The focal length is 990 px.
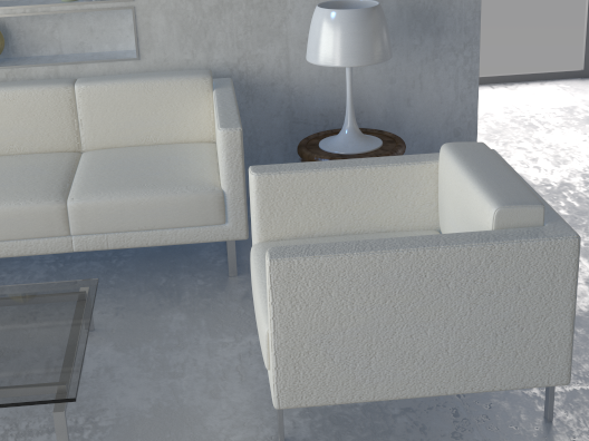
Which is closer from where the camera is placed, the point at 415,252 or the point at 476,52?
the point at 415,252

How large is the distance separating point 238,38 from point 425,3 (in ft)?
2.71

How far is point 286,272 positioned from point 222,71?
202 centimetres

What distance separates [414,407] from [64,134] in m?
1.99

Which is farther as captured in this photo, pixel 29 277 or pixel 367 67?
pixel 367 67

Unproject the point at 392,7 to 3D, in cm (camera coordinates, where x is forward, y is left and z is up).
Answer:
(428, -42, 92)

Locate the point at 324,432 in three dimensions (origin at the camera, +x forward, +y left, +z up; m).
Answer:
(2.79, -0.08, -0.60)

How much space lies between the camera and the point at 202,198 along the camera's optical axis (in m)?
3.62

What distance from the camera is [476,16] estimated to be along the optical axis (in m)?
4.34

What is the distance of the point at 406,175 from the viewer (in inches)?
123

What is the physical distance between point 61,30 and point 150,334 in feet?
5.56

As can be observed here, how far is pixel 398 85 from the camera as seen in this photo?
4.41 m

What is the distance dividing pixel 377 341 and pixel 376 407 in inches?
16.0

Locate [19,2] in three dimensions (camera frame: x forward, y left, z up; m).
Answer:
(4.24, 1.19, 0.94)

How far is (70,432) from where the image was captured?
283 cm

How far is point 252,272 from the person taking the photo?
2972 mm

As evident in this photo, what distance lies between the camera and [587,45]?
20.7 ft

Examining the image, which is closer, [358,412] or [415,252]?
[415,252]

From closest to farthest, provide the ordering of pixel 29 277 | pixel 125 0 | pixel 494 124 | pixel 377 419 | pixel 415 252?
pixel 415 252 → pixel 377 419 → pixel 29 277 → pixel 125 0 → pixel 494 124

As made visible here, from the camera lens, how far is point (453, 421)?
2.82 metres

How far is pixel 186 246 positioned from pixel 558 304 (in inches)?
73.5

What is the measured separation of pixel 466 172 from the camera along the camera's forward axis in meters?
2.81

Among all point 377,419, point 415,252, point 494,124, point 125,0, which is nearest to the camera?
point 415,252
